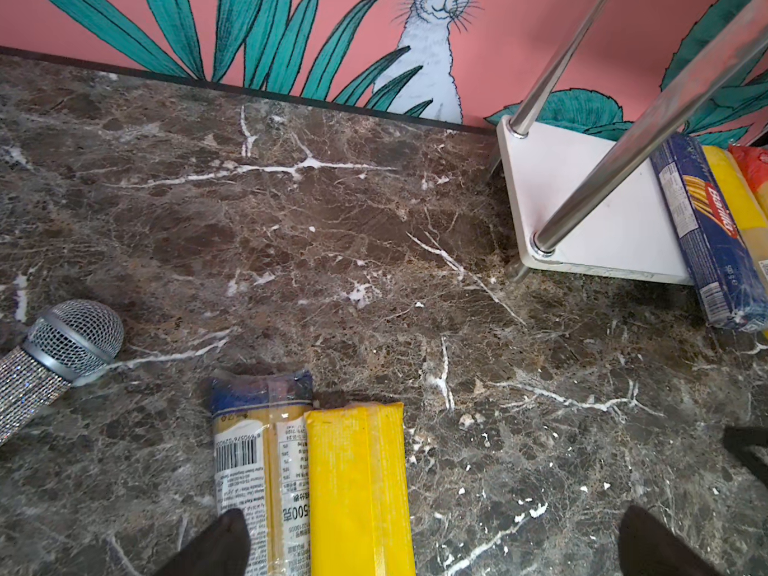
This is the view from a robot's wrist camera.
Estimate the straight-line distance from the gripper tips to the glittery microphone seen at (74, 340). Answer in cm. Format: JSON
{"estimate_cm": 29.2}
